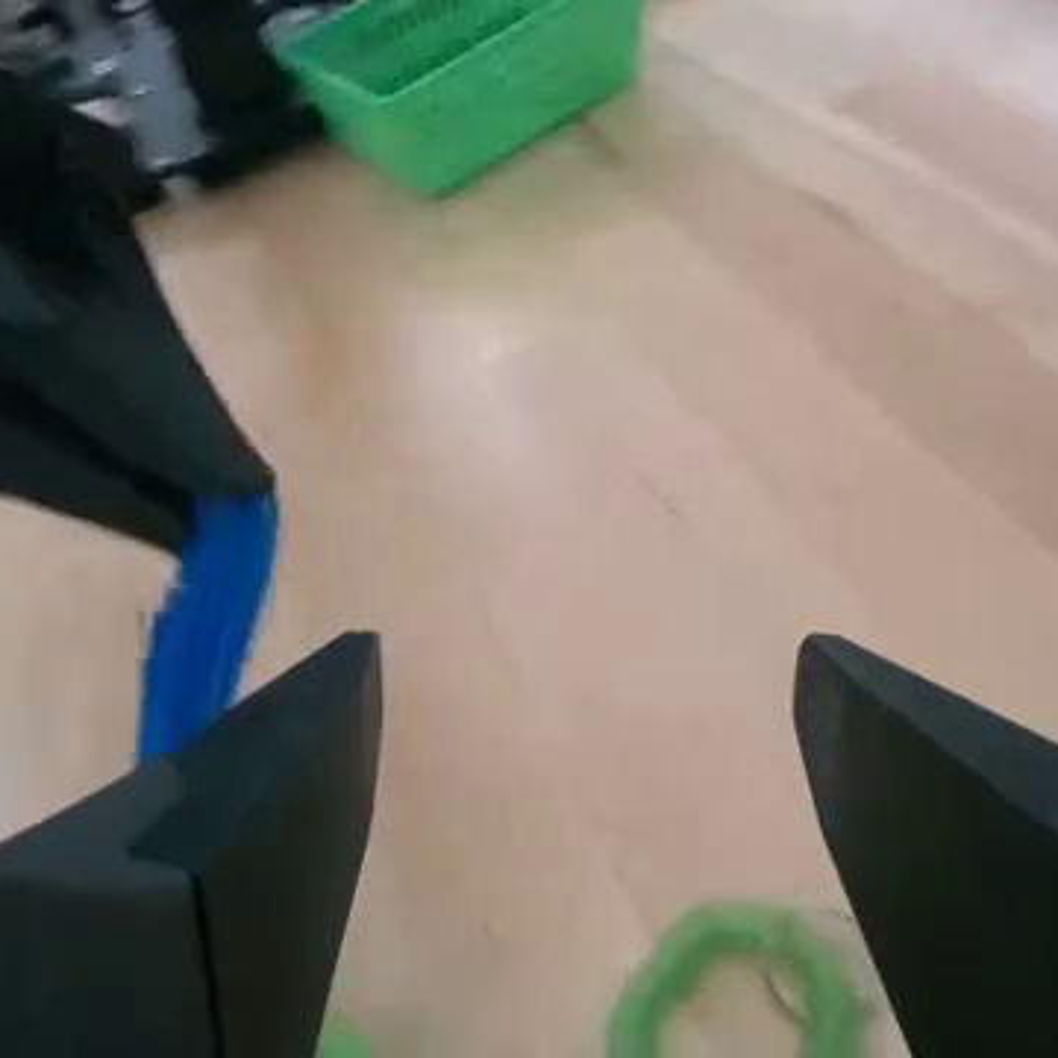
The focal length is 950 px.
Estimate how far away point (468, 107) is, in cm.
42.2
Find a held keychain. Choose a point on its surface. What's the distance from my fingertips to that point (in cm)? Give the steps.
Where the fingertips would meet: at (601, 694), depth: about 10.9 cm
Held keychain: at (204, 645), depth: about 13.9 cm
Forward = object depth - fingertip depth = 13.9 - 10.9 = 3.0 cm
Right of the fingertips: about -5.5 cm
Down from the fingertips: about -0.2 cm
Distance = sqrt(forward^2 + right^2 + down^2) = sqrt(3.0^2 + (-5.5)^2 + (-0.2)^2) = 6.3 cm
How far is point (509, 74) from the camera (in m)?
0.423
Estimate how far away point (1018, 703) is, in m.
0.232
